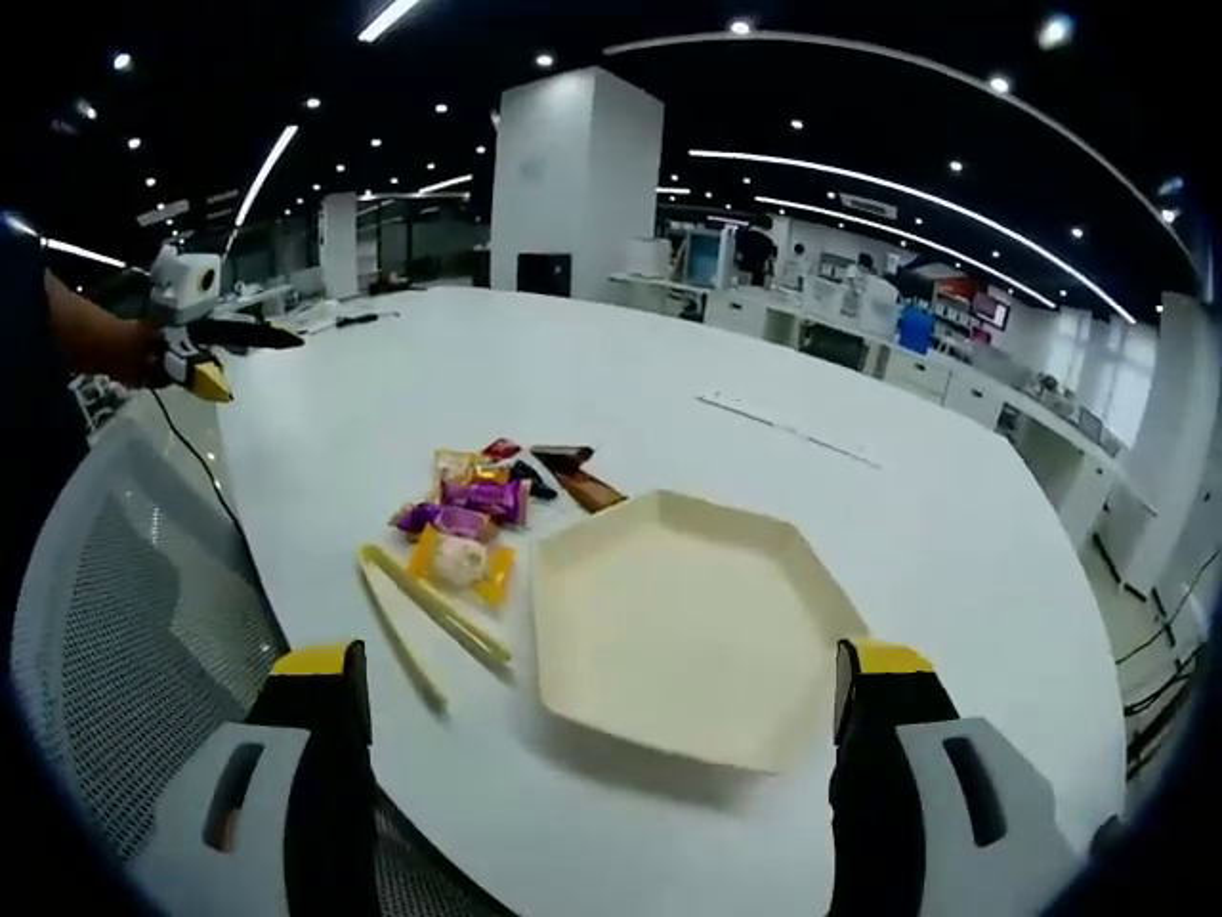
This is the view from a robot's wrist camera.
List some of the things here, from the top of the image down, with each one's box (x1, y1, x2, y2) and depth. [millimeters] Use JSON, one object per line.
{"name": "red wrapped candy", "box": [483, 437, 521, 462], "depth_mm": 387}
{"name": "purple wrapped candy", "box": [441, 480, 529, 527], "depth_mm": 309}
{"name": "beige hexagonal tray", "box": [533, 491, 865, 772], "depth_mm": 235}
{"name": "purple wrapped candy", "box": [391, 502, 496, 543], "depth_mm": 281}
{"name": "orange wrapped candy", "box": [409, 525, 516, 609], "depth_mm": 246}
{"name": "yellow stick", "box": [359, 544, 512, 669], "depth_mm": 215}
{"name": "yellow stick", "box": [359, 552, 449, 713], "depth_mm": 184}

